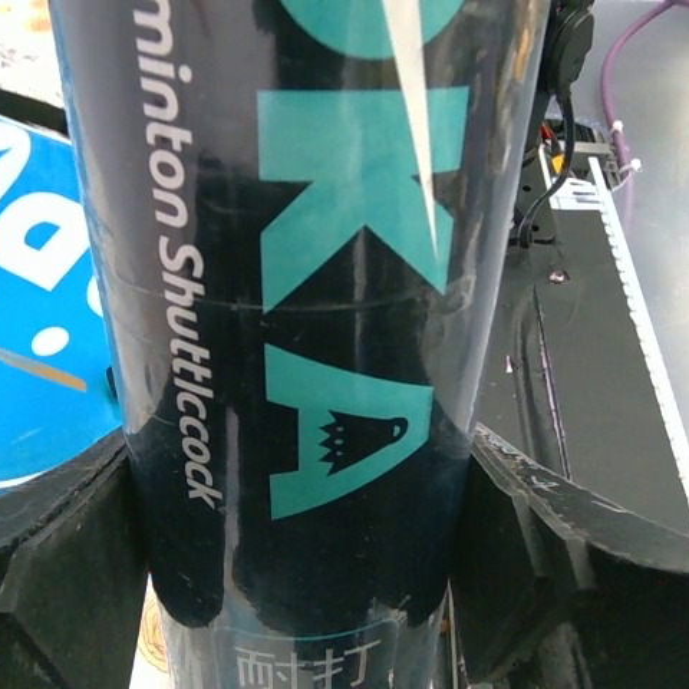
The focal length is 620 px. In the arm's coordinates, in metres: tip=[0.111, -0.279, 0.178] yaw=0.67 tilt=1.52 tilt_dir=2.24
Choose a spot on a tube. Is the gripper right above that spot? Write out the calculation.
Tube: at (296, 128)
Spot straight below the gripper: (316, 609)
Gap right in the image ≈ 0.001 m
Gap up in the image ≈ -0.020 m, ignoring height (the point only appears above the landing spot because of the viewpoint)
Image right, in the arm's axes = (cos(yaw), sin(yaw)) = (cos(0.67), sin(0.67)) = (0.784, 0.621)
Image up, in the arm's axes = (-sin(yaw), cos(yaw)) = (-0.621, 0.784)
Move = gap right × image right + gap up × image up = 0.001 × (0.784, 0.621) + (-0.020) × (-0.621, 0.784) = (0.013, -0.015) m
Goal = tip + move = (0.111, -0.279) + (0.013, -0.015) = (0.124, -0.294) m
Distance to move = √(0.013² + (-0.015)²) = 0.01985 m
Lined up (within 0.02 m)? 0.01985 < 0.02, so yes
